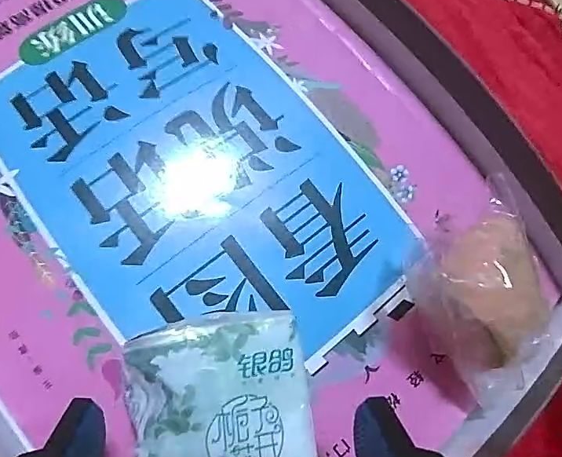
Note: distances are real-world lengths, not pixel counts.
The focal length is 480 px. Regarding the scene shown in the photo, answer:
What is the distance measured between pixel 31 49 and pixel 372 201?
154mm

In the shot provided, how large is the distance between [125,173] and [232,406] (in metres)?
0.092

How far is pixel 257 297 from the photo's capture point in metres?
0.165

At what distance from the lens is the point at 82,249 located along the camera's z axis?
0.156 meters

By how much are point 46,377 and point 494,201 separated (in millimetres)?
190

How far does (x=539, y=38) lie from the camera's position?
242mm

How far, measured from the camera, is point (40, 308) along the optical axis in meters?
0.147

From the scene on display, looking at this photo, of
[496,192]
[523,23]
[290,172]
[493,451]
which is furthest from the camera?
[523,23]

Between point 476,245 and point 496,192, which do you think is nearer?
point 476,245

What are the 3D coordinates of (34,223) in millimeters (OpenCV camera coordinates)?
(-86, -3, 155)

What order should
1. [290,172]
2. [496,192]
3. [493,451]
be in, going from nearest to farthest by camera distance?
[493,451] < [290,172] < [496,192]

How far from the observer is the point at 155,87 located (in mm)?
180

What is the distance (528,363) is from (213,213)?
5.36 inches

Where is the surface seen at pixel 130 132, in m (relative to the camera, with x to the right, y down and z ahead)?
(-0.055, -0.037, 0.172)

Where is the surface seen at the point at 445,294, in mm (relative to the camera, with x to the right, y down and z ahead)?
(53, 20, 147)

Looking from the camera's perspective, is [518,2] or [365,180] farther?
[518,2]

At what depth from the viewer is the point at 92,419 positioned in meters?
0.106

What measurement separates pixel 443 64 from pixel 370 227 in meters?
0.078

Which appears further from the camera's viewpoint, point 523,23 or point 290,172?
point 523,23

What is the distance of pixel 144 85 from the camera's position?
179 millimetres

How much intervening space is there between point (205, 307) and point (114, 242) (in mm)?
39

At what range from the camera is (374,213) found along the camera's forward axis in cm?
18.4

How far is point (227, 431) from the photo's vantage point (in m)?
0.122
